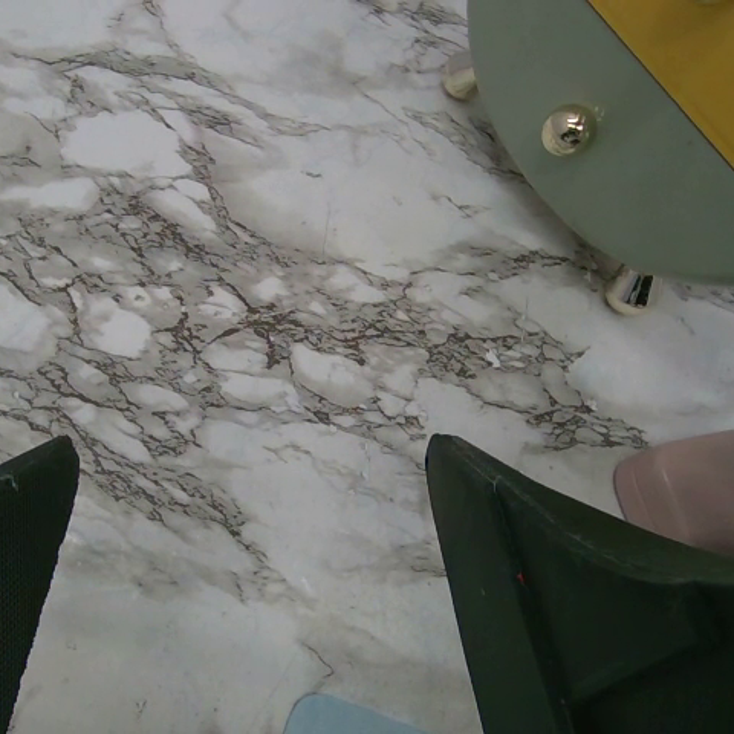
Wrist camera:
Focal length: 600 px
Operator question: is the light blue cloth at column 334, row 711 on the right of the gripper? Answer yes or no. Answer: Yes
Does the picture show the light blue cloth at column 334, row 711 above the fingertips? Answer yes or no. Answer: No
